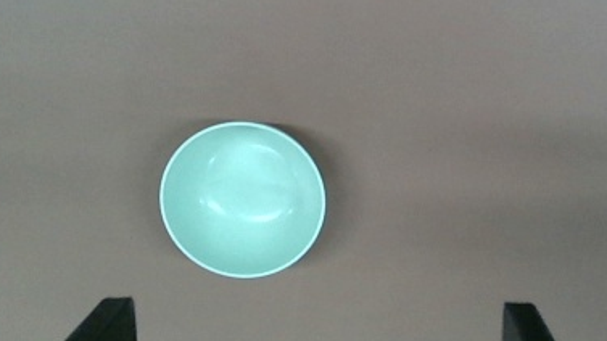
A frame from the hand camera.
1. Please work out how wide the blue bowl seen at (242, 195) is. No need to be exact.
about 14cm
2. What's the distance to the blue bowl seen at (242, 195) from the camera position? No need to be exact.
about 55cm
